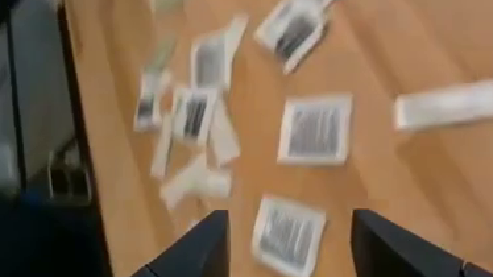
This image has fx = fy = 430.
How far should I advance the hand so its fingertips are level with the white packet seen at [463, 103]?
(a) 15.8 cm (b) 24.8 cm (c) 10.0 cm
a
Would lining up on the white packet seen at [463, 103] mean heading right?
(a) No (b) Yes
b
